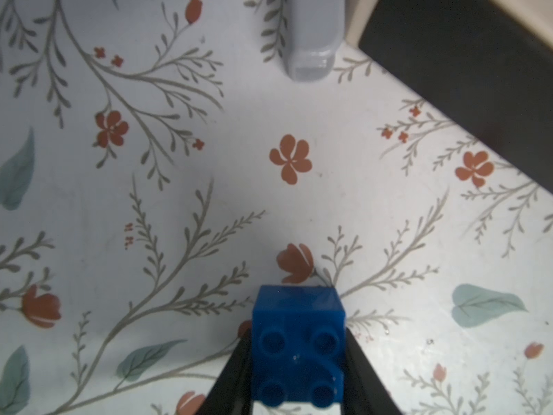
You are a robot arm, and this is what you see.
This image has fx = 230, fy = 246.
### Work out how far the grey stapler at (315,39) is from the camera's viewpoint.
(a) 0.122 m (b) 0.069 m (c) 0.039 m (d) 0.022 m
b

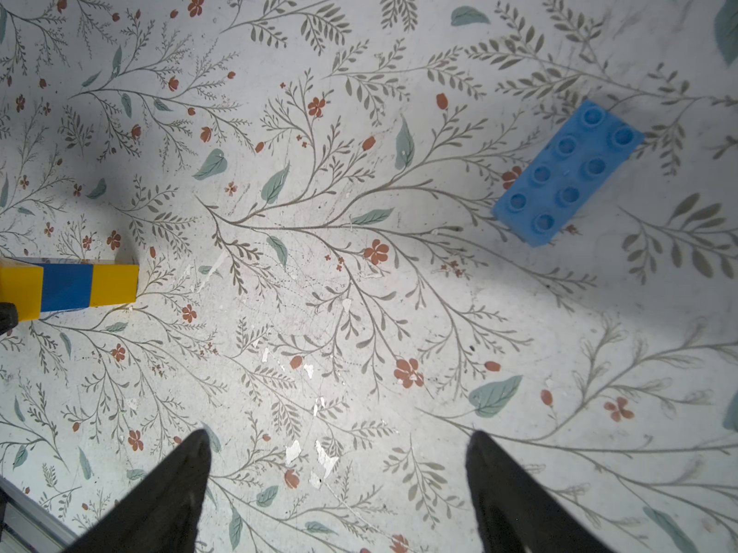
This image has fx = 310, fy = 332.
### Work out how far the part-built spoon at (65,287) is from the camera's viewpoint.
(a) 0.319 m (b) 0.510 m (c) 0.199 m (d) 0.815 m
c

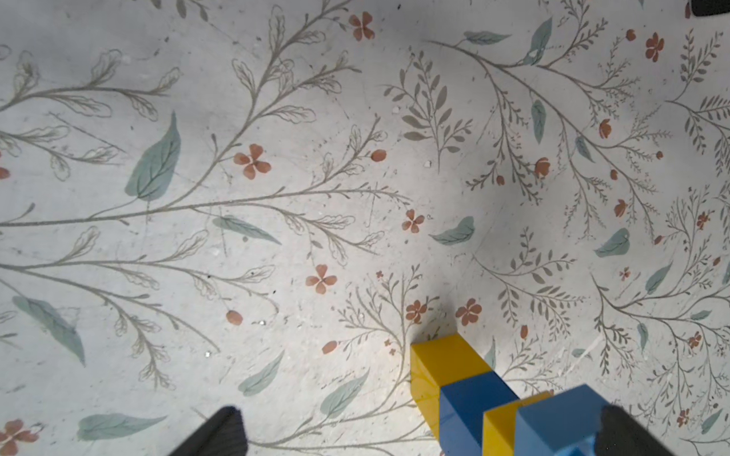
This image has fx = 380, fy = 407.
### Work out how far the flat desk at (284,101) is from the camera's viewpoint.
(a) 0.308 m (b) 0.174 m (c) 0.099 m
b

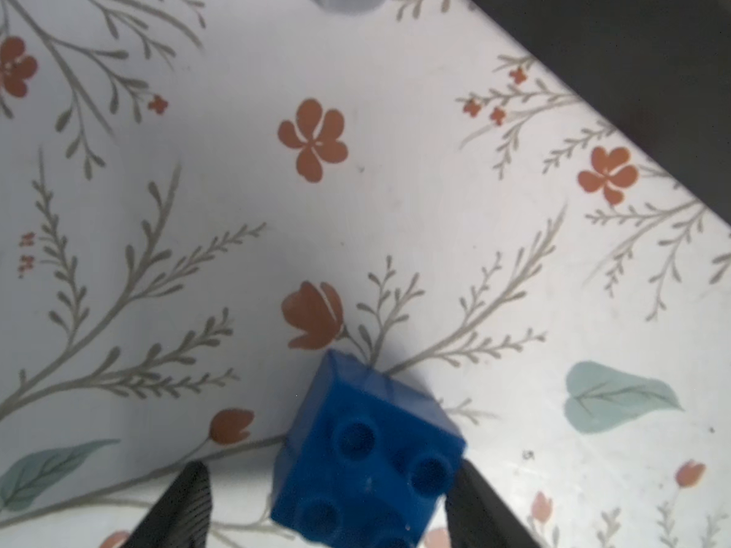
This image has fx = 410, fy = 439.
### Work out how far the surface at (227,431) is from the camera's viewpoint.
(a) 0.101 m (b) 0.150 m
a

